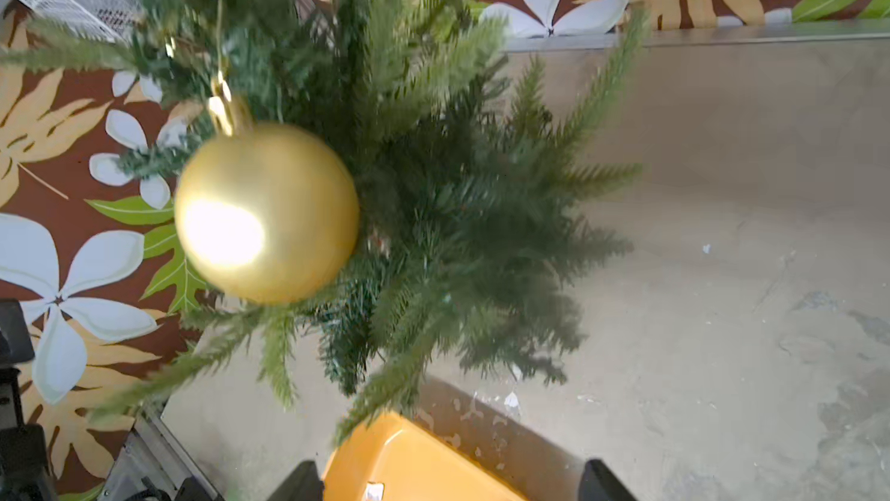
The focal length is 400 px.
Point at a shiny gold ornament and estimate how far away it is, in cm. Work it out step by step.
Pixel: (267, 213)
Edges: (195, 269), (308, 132)
Size in pixels = √((308 − 195)² + (269 − 132)²) = 178 px
Physical size ≈ 5.3 cm
Distance from the camera = focal length × physical size ÷ size in pixels = 400 × 5.3 ÷ 178 = 11.9 cm
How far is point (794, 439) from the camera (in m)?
0.306
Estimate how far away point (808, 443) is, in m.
0.301
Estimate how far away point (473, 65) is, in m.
0.158
